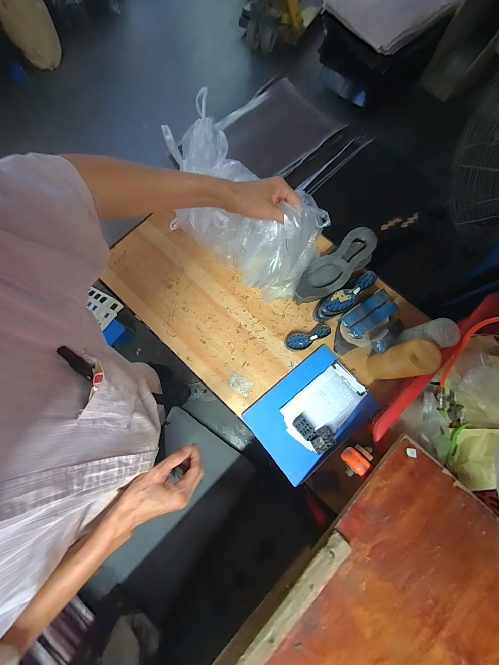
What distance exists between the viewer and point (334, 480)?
63.2cm

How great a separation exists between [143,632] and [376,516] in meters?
1.347

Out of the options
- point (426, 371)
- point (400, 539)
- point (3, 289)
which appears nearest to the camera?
point (3, 289)

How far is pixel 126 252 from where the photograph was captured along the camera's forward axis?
80.1 centimetres

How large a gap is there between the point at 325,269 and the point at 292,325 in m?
0.185

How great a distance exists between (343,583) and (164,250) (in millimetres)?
910

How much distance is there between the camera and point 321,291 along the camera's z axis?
653 millimetres

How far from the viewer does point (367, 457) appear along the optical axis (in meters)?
0.483

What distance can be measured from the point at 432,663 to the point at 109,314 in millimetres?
1589

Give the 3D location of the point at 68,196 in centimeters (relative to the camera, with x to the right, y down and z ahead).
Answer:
(-22.4, -16.8, 29.8)

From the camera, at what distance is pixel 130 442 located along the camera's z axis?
1.117 ft

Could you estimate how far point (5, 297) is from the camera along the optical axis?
213 millimetres

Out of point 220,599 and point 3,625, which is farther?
point 220,599

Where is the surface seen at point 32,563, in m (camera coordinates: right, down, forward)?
(-0.209, 0.223, 0.232)

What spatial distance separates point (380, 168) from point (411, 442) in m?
1.547

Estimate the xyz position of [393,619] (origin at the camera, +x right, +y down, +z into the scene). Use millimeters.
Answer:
(235, 467, 390)

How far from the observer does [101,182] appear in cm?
34.1

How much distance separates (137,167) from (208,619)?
5.431 feet

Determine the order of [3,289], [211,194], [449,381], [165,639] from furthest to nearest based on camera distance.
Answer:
[165,639]
[449,381]
[211,194]
[3,289]

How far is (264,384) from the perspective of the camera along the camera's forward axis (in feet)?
2.270

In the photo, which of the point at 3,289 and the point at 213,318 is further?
the point at 213,318

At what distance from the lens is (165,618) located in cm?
109.1

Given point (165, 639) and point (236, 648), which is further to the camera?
point (165, 639)
